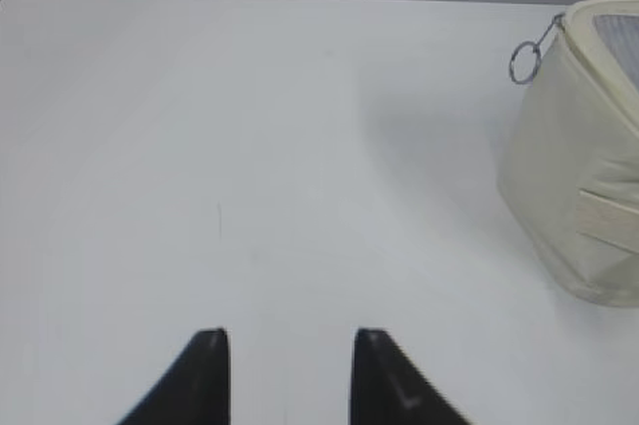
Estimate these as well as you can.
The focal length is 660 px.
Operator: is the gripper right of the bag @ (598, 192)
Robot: no
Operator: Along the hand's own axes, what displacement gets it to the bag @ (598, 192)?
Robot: right 17.9 centimetres; down 5.8 centimetres; forward 25.5 centimetres
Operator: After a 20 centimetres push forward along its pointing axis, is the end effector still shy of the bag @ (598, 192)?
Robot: yes
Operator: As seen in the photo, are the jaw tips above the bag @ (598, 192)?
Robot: no
